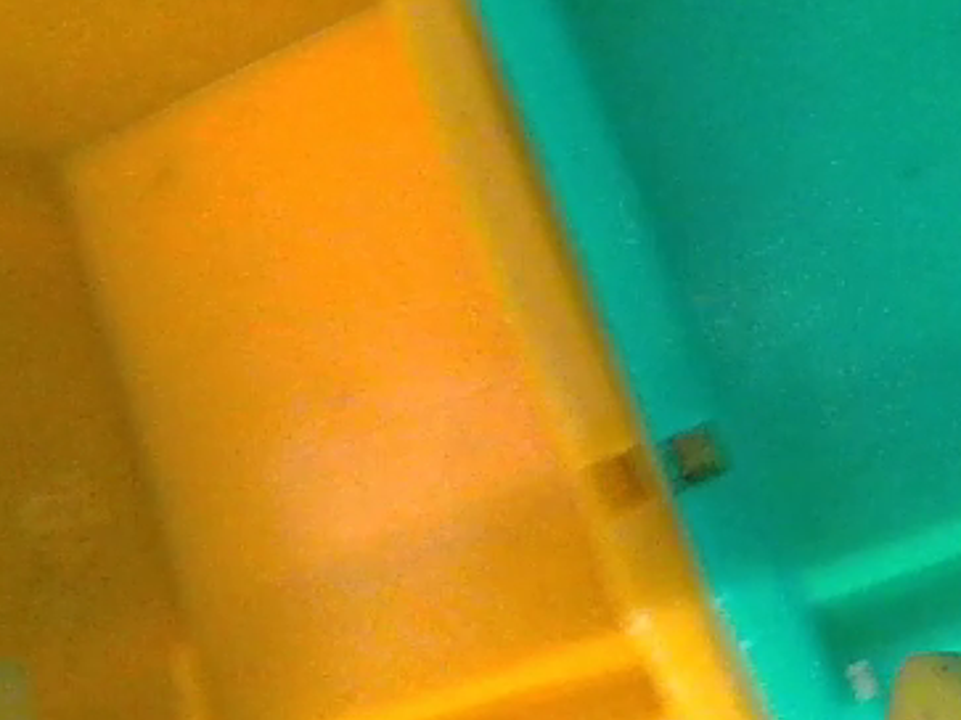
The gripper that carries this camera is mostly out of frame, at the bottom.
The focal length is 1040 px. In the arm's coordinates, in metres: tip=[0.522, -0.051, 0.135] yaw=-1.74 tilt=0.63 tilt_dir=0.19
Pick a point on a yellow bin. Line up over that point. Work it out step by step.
Yellow bin: at (281, 366)
Spot straight below the gripper: (601, 569)
Error right in the picture: about -0.067 m
Error up in the picture: about 0.041 m
Picture right, in the arm's axes = (cos(yaw), sin(yaw)) = (cos(-1.74), sin(-1.74)) = (-0.168, -0.986)
Picture up, in the arm's axes = (-sin(yaw), cos(yaw)) = (0.986, -0.168)
Move = error right * picture right + error up * picture up = -0.067 * (-0.168, -0.986) + 0.041 * (0.986, -0.168) = (0.052, 0.059) m
New position = tip + move = (0.522, -0.051) + (0.052, 0.059) = (0.574, 0.008) m
Distance to move = sqrt(0.052^2 + 0.059^2) = 0.079 m
Lined up already (within 0.02 m)? 0.079 >= 0.02, so no
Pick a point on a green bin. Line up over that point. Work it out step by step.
Green bin: at (864, 128)
Spot straight below the gripper: (601, 569)
Error right in the picture: about 0.054 m
Error up in the picture: about 0.084 m
Picture right, in the arm's axes = (cos(yaw), sin(yaw)) = (cos(-1.74), sin(-1.74)) = (-0.168, -0.986)
Picture up, in the arm's axes = (-sin(yaw), cos(yaw)) = (0.986, -0.168)
Move = error right * picture right + error up * picture up = 0.054 * (-0.168, -0.986) + 0.084 * (0.986, -0.168) = (0.074, -0.067) m
New position = tip + move = (0.522, -0.051) + (0.074, -0.067) = (0.596, -0.118) m
Distance to move = sqrt(0.074^2 + (-0.067)^2) = 0.100 m
Lined up already (within 0.02 m)? 0.100 >= 0.02, so no
